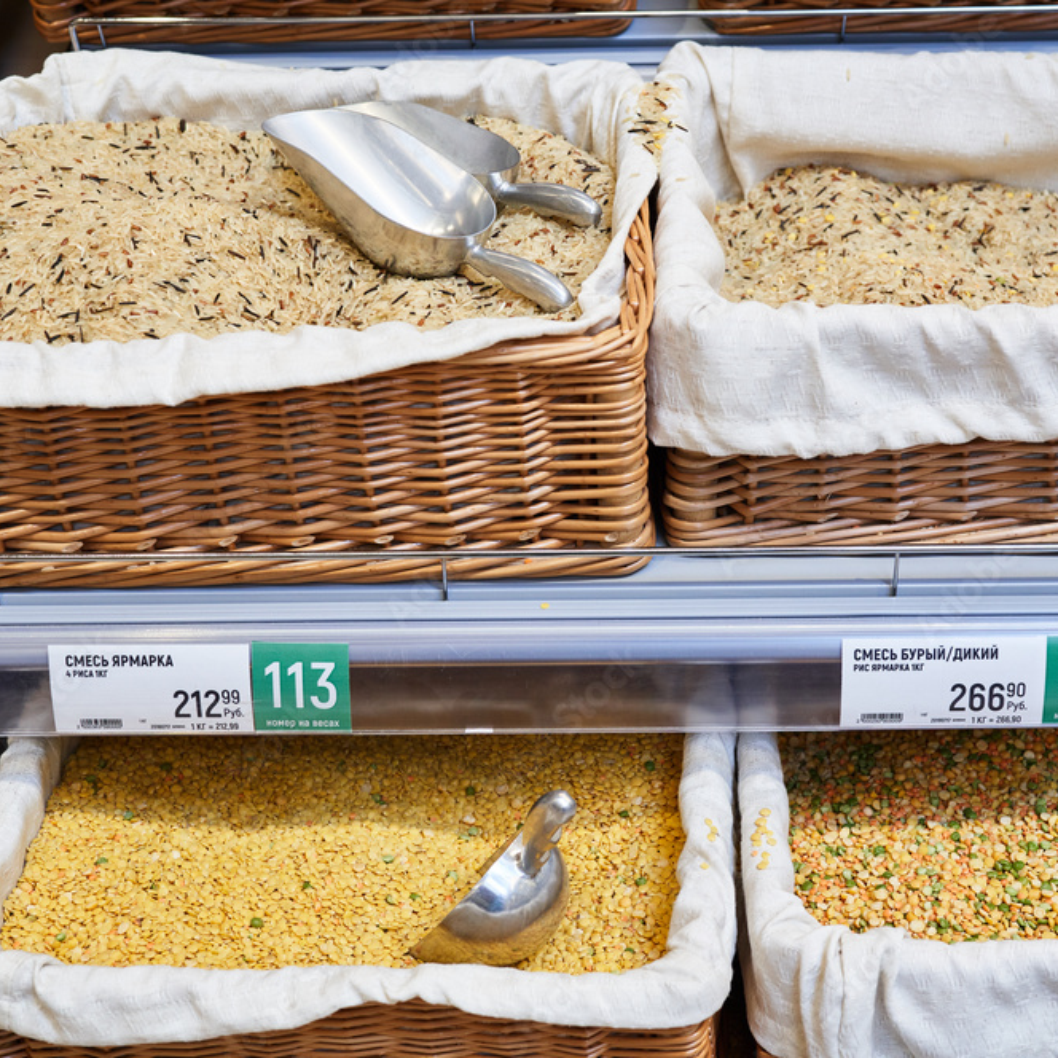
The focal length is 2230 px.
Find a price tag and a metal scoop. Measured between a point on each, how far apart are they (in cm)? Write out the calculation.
Price tag: pixel (991, 679), depth ≈ 103.9 cm
Metal scoop: pixel (403, 199), depth ≈ 110.6 cm
Difference across the image ≈ 36.4 cm
Depth difference = 110.6 - 103.9 = 6.7 cm
Distance = sqrt(difference across the image^2 + depth difference^2) = sqrt(36.4^2 + 6.7^2) = 37.0 cm
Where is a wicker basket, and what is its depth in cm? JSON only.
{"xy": [308, 469], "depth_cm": 102.5}
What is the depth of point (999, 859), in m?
1.163
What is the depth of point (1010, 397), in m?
1.030
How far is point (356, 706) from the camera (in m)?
1.050
